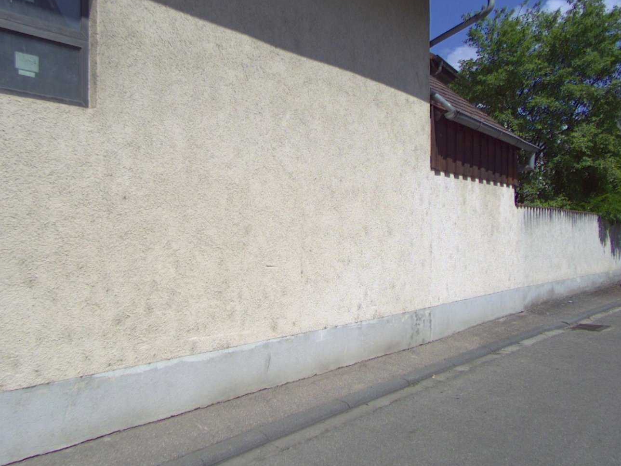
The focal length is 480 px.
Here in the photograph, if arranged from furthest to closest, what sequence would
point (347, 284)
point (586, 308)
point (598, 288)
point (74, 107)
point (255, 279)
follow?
1. point (598, 288)
2. point (586, 308)
3. point (347, 284)
4. point (255, 279)
5. point (74, 107)

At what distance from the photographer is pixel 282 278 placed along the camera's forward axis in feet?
15.0

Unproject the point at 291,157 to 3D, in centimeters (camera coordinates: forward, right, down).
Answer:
(471, -19, -71)

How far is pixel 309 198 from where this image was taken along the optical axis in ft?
16.1

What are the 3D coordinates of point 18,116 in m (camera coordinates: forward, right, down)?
(2.89, -1.88, -0.72)

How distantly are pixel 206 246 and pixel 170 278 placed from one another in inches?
16.7

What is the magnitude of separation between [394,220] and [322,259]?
4.54 feet

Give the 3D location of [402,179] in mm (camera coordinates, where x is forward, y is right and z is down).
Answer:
(6131, 1129, -640)

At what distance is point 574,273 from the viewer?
11.3 m

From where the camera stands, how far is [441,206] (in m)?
6.93

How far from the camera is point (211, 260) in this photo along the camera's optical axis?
3998mm

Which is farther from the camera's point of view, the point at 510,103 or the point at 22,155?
the point at 510,103

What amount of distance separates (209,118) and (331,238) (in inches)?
73.7

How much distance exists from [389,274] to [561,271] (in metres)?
6.42

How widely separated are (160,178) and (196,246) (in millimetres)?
622

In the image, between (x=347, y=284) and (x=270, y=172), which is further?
(x=347, y=284)

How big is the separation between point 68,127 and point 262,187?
1.80 metres

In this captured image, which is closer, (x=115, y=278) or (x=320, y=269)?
(x=115, y=278)

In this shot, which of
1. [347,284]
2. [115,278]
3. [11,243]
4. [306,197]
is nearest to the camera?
[11,243]

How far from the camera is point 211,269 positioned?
400 cm

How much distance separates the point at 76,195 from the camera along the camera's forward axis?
10.4ft

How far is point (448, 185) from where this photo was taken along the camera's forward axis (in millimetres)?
7129

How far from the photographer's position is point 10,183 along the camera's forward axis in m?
2.86
